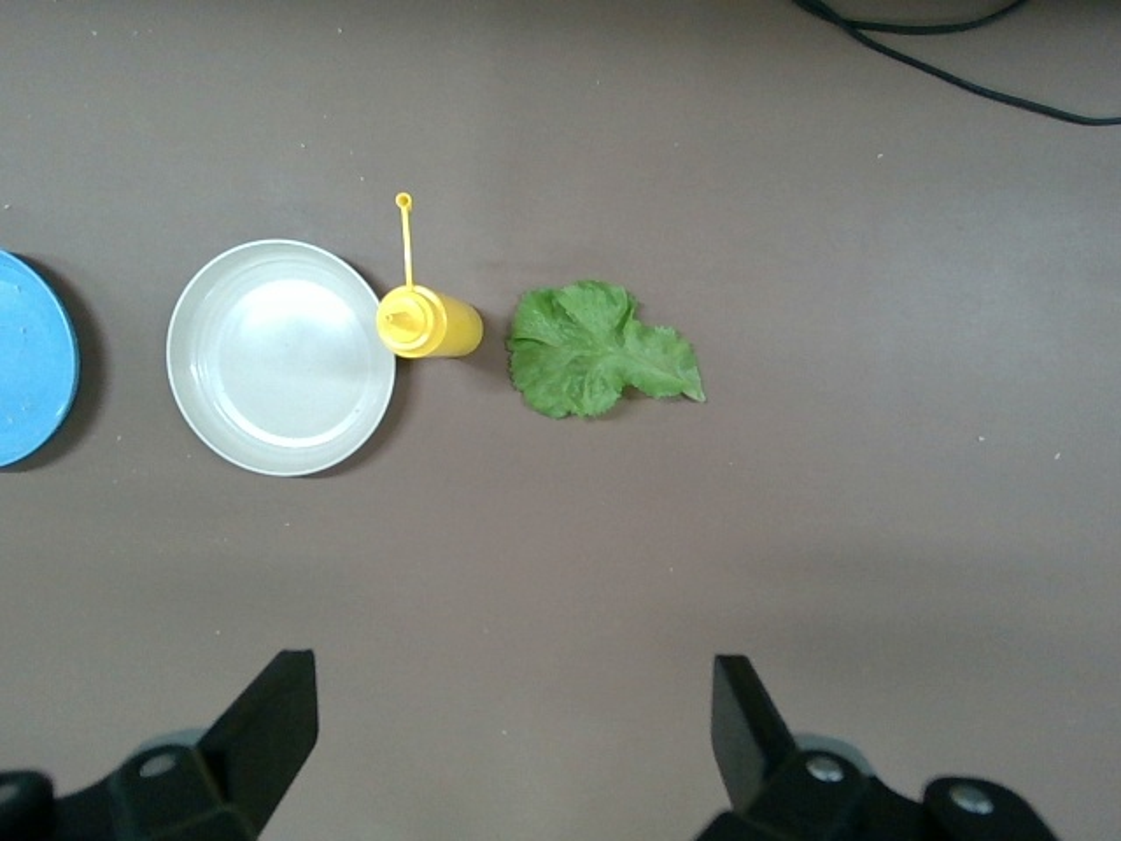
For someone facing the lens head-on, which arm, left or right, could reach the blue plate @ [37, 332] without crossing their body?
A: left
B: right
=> B
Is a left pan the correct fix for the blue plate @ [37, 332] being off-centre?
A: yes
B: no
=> A
